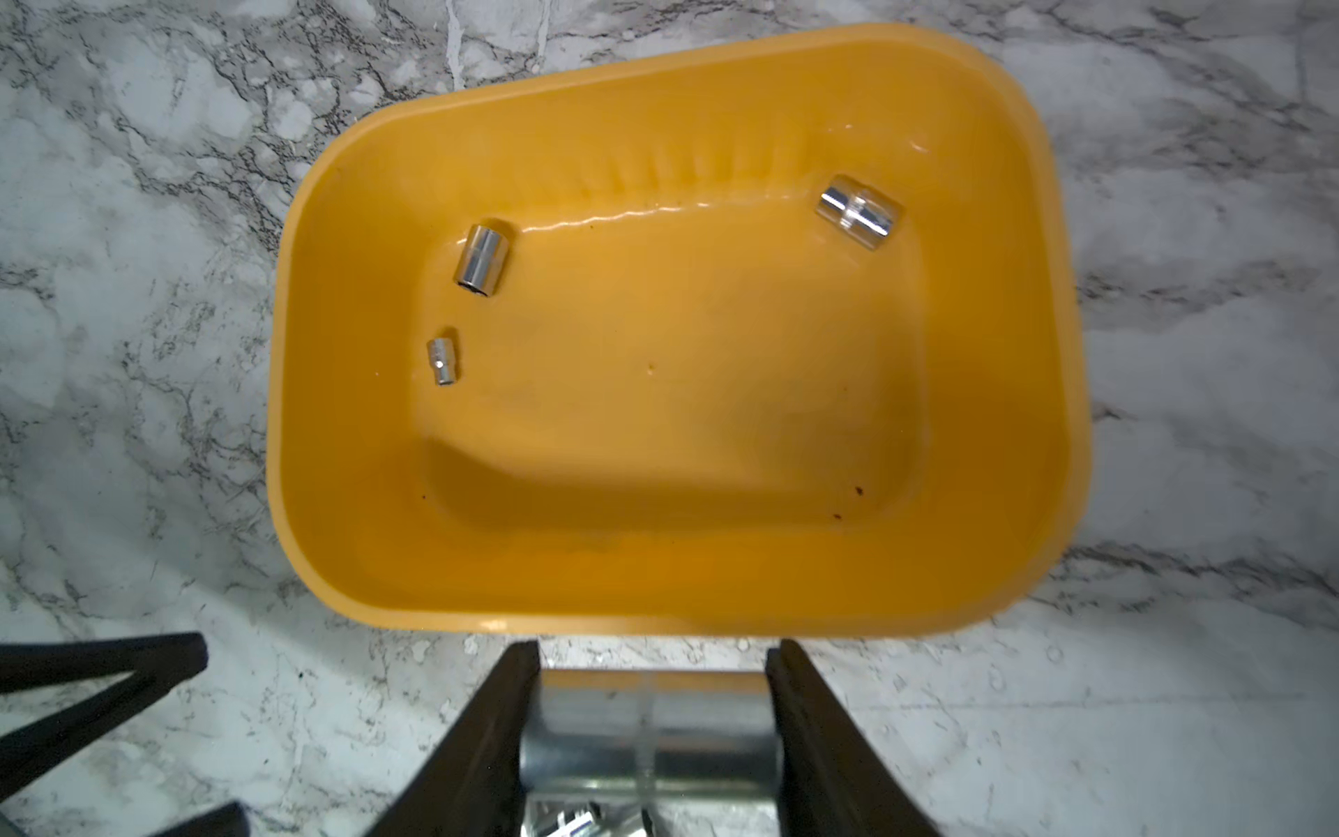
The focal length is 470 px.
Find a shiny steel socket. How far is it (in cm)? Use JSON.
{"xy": [853, 204], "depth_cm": 18.3}
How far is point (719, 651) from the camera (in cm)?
19.0
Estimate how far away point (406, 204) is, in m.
0.194
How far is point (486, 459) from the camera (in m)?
0.211
